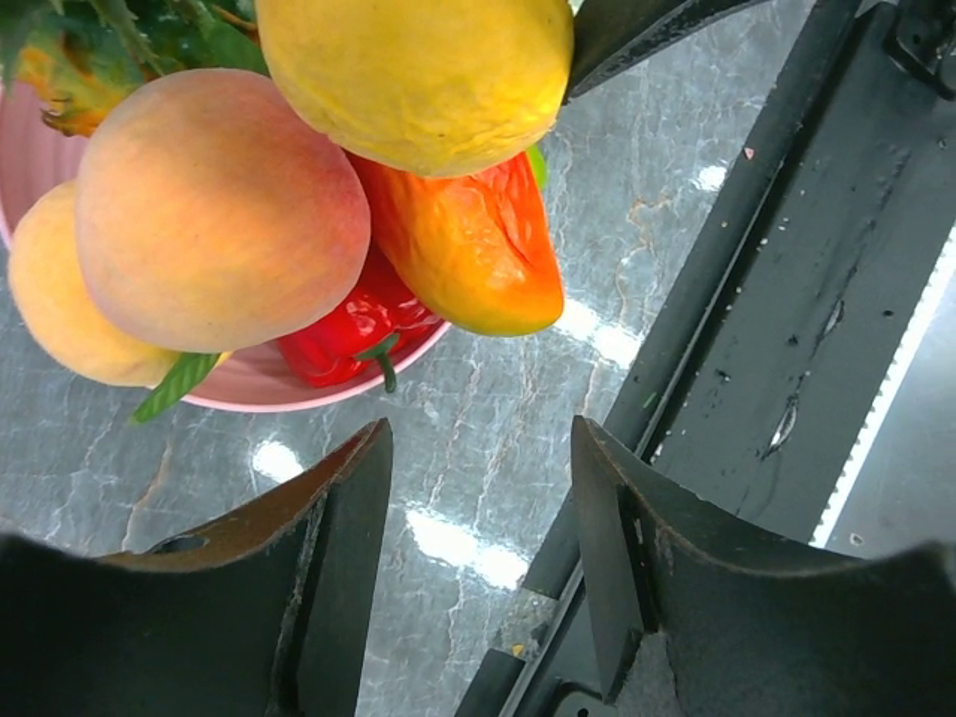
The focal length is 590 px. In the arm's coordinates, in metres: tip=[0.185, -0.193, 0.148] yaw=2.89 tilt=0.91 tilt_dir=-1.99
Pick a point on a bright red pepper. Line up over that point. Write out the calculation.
Bright red pepper: pixel (380, 317)
Going straight down, the gripper lands at: (422, 401)
Gap right in the picture ≈ -0.022 m
Gap up in the picture ≈ 0.035 m
Picture right, in the arm's axes = (cos(yaw), sin(yaw)) = (cos(2.89), sin(2.89)) = (-0.969, 0.249)
Picture up, in the arm's axes = (-sin(yaw), cos(yaw)) = (-0.249, -0.969)
Move = gap right × picture right + gap up × picture up = -0.022 × (-0.969, 0.249) + 0.035 × (-0.249, -0.969) = (0.013, -0.039) m
Goal = tip + move = (0.185, -0.193) + (0.013, -0.039) = (0.198, -0.232) m
Length of the move = √(0.013² + (-0.039)²) = 0.041 m
Lined up before the move (within 0.02 m)? 0.041 ≥ 0.02, so no
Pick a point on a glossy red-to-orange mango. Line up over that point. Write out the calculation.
Glossy red-to-orange mango: pixel (466, 239)
Going straight down, the gripper lands at: (422, 401)
Gap right in the picture ≈ 0.001 m
Gap up in the picture ≈ 0.055 m
Picture right, in the arm's axes = (cos(yaw), sin(yaw)) = (cos(2.89), sin(2.89)) = (-0.969, 0.249)
Picture up, in the arm's axes = (-sin(yaw), cos(yaw)) = (-0.249, -0.969)
Move = gap right × picture right + gap up × picture up = 0.001 × (-0.969, 0.249) + 0.055 × (-0.249, -0.969) = (-0.015, -0.053) m
Goal = tip + move = (0.185, -0.193) + (-0.015, -0.053) = (0.170, -0.246) m
Length of the move = √((-0.015)² + (-0.053)²) = 0.055 m
Lined up before the move (within 0.02 m)? 0.055 ≥ 0.02, so no
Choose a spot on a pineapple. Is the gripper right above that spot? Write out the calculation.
Pineapple: pixel (84, 53)
Going straight down, the gripper lands at: (422, 401)
Gap right in the picture ≈ -0.104 m
Gap up in the picture ≈ 0.103 m
Picture right, in the arm's axes = (cos(yaw), sin(yaw)) = (cos(2.89), sin(2.89)) = (-0.969, 0.249)
Picture up, in the arm's axes = (-sin(yaw), cos(yaw)) = (-0.249, -0.969)
Move = gap right × picture right + gap up × picture up = -0.104 × (-0.969, 0.249) + 0.103 × (-0.249, -0.969) = (0.075, -0.126) m
Goal = tip + move = (0.185, -0.193) + (0.075, -0.126) = (0.260, -0.319) m
Length of the move = √(0.075² + (-0.126)²) = 0.147 m
Lined up (within 0.02 m)? 0.147 ≥ 0.02, so no
